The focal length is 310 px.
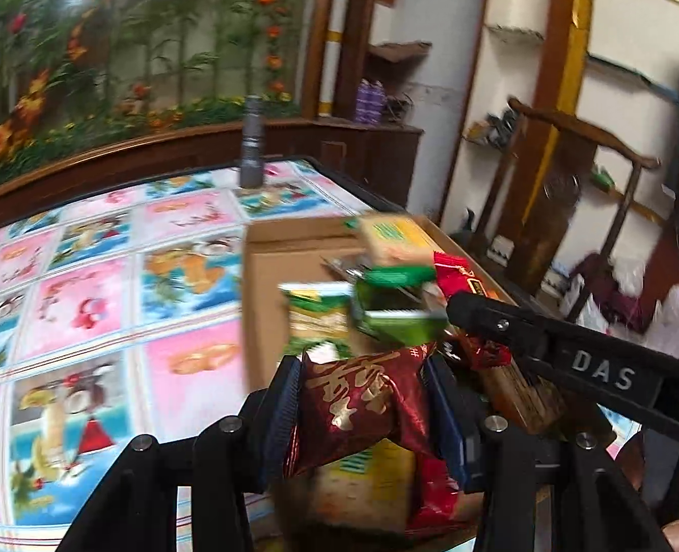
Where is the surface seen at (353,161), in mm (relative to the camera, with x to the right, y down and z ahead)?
(63, -554, 1443)

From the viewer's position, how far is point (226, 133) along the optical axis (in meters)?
1.134

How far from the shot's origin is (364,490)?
12.5 cm

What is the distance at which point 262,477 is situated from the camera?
6.7cm

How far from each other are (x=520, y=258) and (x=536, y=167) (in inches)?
20.98

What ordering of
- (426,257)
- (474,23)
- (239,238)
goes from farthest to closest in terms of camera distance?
(474,23), (239,238), (426,257)

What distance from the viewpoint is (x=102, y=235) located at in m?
0.337

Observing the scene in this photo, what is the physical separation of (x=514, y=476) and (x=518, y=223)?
52.63 inches

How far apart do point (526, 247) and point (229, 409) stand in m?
0.827

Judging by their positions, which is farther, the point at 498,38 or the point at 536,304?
the point at 498,38

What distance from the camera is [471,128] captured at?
3.615 ft

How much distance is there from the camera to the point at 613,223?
537mm

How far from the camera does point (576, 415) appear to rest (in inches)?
6.12

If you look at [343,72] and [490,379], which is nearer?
[490,379]

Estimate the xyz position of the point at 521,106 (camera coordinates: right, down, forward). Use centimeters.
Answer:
(49.4, -47.5, 66.7)

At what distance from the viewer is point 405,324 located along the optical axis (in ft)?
0.651

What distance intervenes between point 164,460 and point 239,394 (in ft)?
0.420

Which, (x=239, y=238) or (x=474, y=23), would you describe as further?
(x=474, y=23)

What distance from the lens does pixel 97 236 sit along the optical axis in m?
0.333

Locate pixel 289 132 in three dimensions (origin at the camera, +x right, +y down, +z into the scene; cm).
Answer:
(-23.3, -64.5, 129.6)

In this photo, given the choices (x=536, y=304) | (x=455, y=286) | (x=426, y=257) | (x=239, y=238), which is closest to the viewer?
(x=455, y=286)

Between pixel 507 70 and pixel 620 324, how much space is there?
1.133 metres

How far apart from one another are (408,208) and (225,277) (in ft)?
5.403
